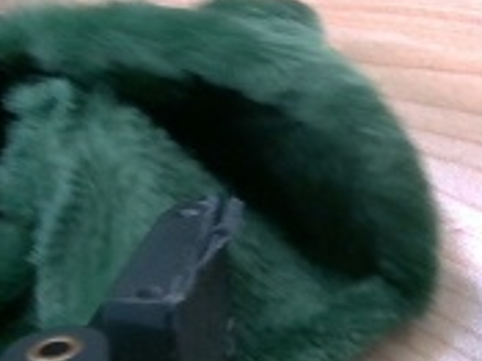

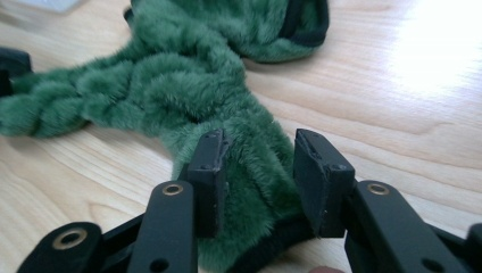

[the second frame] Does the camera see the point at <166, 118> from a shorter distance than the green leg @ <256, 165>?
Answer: Nope
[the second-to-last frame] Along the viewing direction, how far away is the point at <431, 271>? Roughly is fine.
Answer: 10 centimeters
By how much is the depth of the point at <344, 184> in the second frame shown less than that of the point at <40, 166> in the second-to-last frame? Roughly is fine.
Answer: 5 centimeters
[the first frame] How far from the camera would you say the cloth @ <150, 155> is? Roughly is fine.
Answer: 10 centimeters
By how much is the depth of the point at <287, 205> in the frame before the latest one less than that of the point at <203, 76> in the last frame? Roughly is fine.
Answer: 3 centimeters
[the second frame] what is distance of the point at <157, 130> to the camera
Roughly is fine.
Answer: 15 centimeters
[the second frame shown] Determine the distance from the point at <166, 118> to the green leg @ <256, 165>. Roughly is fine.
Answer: 7 centimeters
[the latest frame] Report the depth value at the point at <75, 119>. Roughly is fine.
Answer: 17 centimeters
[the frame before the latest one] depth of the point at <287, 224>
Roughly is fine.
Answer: 12 centimeters
